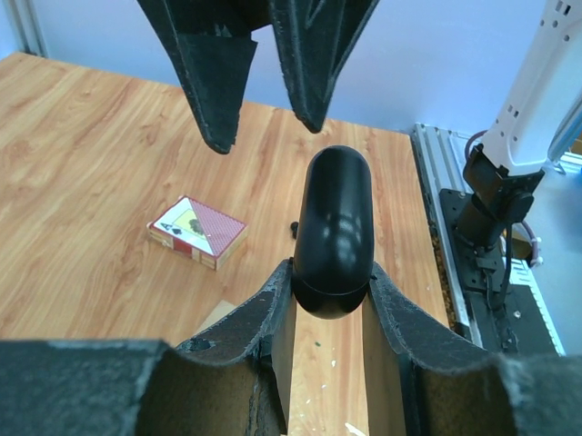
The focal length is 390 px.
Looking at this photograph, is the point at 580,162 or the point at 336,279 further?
the point at 580,162

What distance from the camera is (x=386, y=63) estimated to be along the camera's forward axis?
2.310 feet

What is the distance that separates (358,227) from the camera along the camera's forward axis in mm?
118

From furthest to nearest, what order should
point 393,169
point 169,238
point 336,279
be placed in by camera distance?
point 393,169, point 169,238, point 336,279

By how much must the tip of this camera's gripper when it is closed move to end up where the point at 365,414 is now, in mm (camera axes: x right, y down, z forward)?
(54, 166, 212)

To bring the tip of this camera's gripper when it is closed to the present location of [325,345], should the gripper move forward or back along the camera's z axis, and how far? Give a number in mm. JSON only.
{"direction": "forward", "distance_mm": 257}

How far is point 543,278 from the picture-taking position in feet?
1.697

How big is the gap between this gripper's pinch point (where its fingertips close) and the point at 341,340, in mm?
289

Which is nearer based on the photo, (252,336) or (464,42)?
(252,336)

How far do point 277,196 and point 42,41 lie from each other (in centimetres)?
55.4

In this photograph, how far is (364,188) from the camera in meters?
0.132

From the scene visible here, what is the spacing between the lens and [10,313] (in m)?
0.391

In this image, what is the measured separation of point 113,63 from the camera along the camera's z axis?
77.4 centimetres

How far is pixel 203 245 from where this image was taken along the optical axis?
17.75 inches

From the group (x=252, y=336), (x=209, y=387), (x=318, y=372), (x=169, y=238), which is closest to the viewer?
(x=209, y=387)

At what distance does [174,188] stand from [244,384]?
1.689ft

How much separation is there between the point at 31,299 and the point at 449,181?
595mm

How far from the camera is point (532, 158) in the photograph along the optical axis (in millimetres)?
418

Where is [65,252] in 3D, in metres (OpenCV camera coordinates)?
(-0.238, 0.038, 0.446)

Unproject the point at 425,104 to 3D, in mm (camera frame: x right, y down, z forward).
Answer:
(264, -224, 748)

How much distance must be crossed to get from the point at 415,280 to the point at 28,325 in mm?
409

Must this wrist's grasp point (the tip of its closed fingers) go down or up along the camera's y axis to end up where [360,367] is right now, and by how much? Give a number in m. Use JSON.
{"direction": "down", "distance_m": 0.134}

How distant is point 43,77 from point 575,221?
919 mm

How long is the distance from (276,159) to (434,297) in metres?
0.313

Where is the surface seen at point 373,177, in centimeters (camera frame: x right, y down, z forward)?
(13.4, -6.5, 62.5)

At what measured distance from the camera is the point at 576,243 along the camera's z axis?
1.918 ft

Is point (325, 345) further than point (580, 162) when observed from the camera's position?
No
